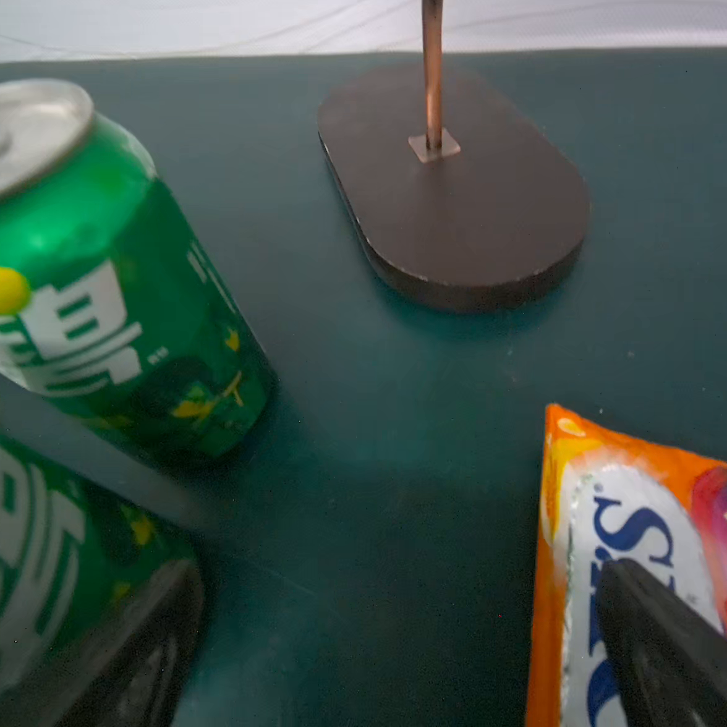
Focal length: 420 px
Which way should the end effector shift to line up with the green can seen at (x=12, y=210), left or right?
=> left
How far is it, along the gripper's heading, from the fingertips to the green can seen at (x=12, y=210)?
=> 3.4 centimeters
